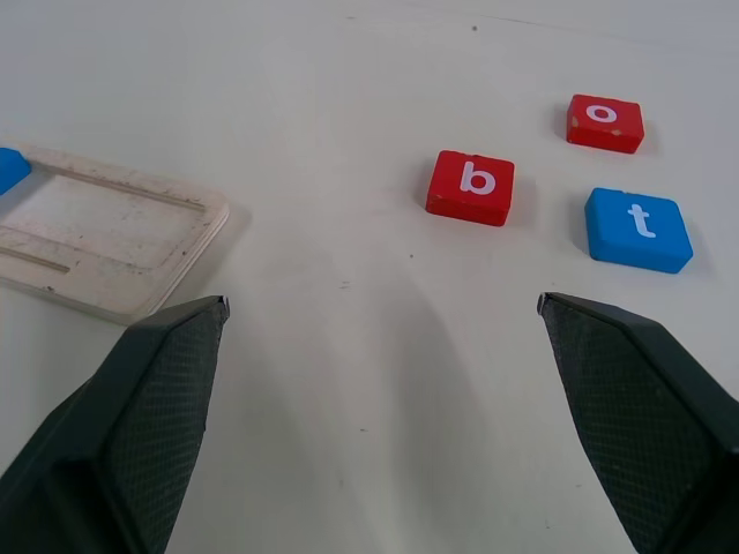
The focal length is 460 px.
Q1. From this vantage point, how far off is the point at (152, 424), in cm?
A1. 6.5 centimeters

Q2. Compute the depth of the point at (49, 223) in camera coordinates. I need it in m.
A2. 0.171 meters

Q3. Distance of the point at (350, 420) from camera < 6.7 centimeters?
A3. no

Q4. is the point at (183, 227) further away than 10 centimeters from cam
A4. yes

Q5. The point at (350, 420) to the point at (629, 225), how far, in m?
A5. 0.120 meters

